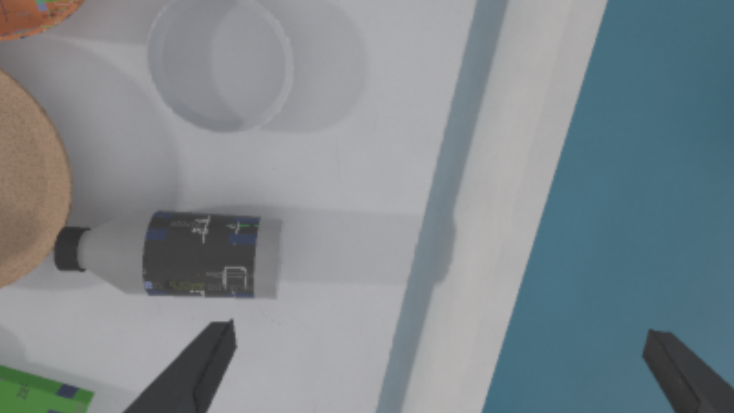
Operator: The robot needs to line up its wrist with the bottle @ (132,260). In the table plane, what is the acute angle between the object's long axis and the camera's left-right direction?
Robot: 5°
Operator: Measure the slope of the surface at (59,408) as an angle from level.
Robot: 0°
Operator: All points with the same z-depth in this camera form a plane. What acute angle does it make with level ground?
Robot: 18°
